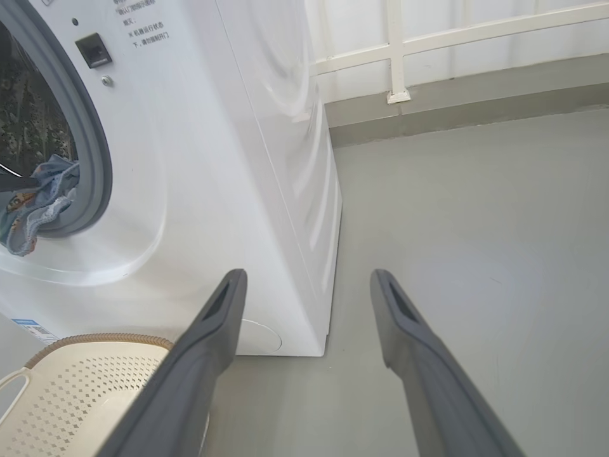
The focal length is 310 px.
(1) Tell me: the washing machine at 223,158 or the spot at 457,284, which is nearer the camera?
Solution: The washing machine at 223,158.
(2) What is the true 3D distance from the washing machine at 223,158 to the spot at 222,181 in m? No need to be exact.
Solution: 0.02m.
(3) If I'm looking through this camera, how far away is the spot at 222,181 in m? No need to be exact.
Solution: 0.26m.
